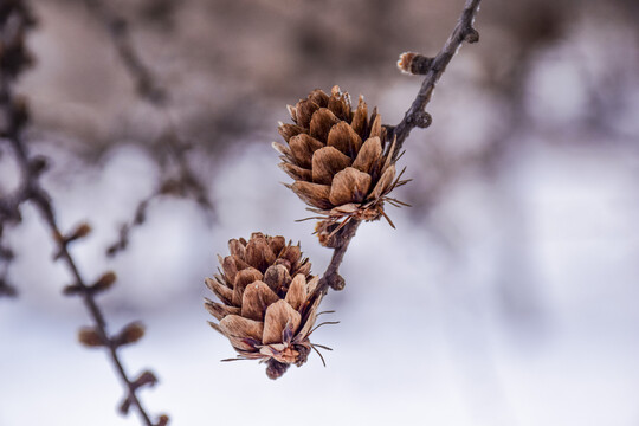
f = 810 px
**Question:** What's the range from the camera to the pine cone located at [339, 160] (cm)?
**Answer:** 17.0 cm

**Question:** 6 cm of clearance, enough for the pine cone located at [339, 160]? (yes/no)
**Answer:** yes

